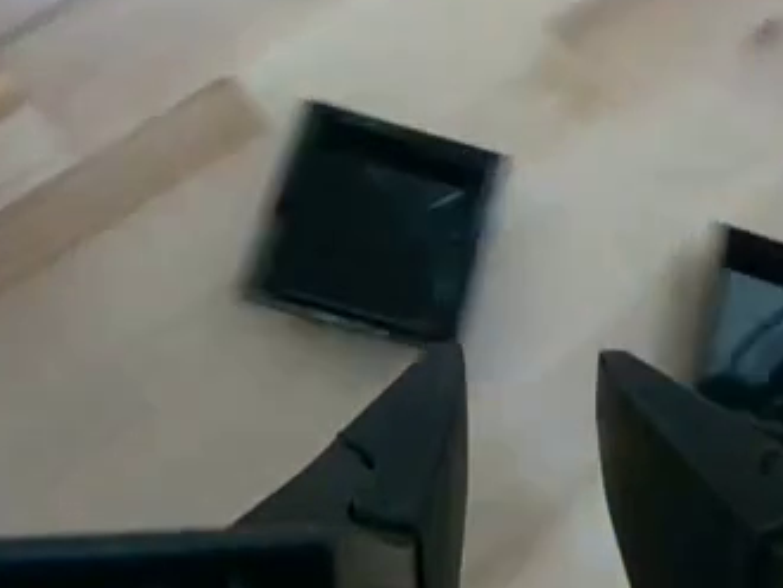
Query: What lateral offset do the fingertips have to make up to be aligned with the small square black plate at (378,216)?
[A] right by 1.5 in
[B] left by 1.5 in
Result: [B]
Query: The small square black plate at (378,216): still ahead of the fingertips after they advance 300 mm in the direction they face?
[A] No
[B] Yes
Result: [A]
